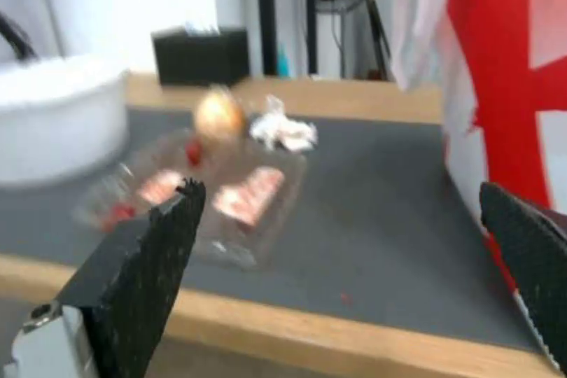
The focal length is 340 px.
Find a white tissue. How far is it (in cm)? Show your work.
Pixel: (271, 129)
Edges: (261, 115), (310, 149)
Apparent span = sqrt((310 - 261)^2 + (149 - 115)^2) = 60 px
True span ≈ 9.3 cm
Distance from the camera = focal length * true span / apparent span = 340 * 9.3 / 60 = 52.7 cm
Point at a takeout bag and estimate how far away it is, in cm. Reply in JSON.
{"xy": [540, 27], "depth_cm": 20.5}
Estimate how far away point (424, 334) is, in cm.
26.9
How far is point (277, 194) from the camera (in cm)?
43.7
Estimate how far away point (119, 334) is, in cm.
7.6
